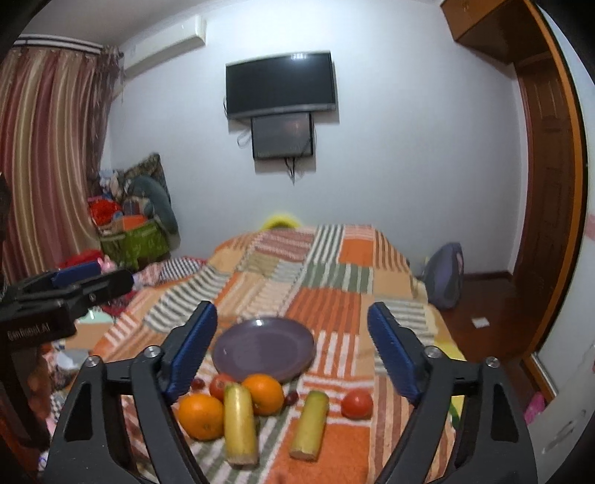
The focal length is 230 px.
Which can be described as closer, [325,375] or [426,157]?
[325,375]

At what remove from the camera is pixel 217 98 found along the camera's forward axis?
134.9 cm

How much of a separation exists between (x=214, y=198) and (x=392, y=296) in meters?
1.43

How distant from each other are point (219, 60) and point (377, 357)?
1941mm

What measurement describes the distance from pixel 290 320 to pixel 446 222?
1538 mm

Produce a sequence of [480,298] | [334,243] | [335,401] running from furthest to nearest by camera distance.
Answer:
[480,298] > [334,243] > [335,401]

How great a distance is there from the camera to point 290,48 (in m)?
1.16

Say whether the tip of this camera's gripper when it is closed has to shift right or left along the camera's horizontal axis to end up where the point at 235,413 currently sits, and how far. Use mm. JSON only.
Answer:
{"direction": "left", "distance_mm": 67}

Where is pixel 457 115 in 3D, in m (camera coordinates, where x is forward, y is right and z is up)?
(1.132, 1.210, 0.947)

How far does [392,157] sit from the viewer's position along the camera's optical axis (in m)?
1.34

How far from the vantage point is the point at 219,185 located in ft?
5.18

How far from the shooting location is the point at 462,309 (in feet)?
4.11

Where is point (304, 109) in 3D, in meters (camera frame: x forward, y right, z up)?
(1.263, 0.081, 0.864)

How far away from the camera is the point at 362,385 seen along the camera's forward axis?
30.8 centimetres

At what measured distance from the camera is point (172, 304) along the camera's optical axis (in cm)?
52.5

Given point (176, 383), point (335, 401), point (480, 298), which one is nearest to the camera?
point (176, 383)

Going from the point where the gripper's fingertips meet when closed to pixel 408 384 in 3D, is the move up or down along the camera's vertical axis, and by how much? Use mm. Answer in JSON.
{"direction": "down", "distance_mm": 17}

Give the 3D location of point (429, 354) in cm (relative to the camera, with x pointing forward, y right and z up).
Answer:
(7.4, 5.6, -4.4)

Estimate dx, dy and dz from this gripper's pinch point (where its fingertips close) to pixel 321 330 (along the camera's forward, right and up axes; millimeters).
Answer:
(314, 60, -134)

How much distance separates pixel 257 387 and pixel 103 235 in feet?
5.81

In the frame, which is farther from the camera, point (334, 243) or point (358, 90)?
point (358, 90)

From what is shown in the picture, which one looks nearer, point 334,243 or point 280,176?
point 334,243

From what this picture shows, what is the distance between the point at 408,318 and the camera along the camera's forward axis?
0.46 m

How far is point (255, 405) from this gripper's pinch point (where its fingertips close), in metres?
0.22

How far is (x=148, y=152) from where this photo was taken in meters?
1.54

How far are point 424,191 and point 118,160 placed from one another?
2.59 m

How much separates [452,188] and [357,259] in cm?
122.2
